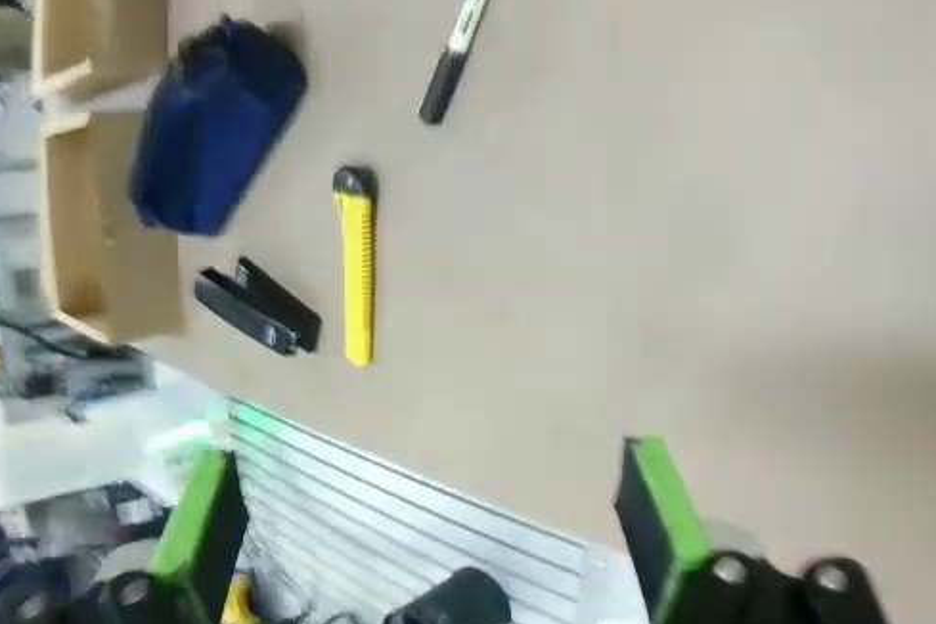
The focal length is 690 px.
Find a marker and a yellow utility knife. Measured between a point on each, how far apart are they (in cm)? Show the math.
Marker: pixel (454, 56), depth ≈ 39.2 cm
Yellow utility knife: pixel (351, 180), depth ≈ 46.1 cm
Offset in the image plane ≈ 9.2 cm
Depth offset = 46.1 - 39.2 = 6.9 cm
Straight-line distance = √(offset in the image plane² + depth offset²) = √(9.2² + 6.9²) = 11.5 cm
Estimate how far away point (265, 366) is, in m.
0.600
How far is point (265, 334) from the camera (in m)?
0.528
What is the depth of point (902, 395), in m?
0.244
